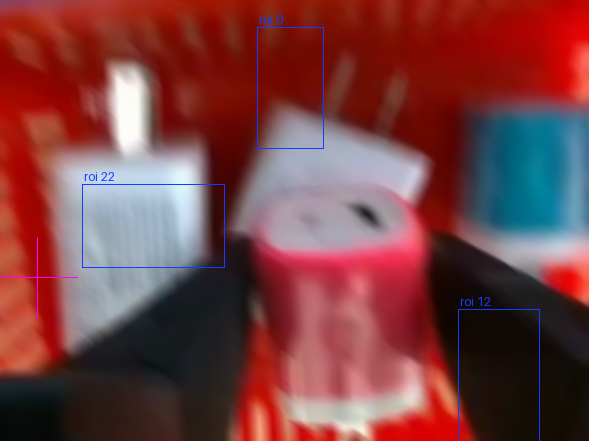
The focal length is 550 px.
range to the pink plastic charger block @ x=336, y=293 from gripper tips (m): 0.02
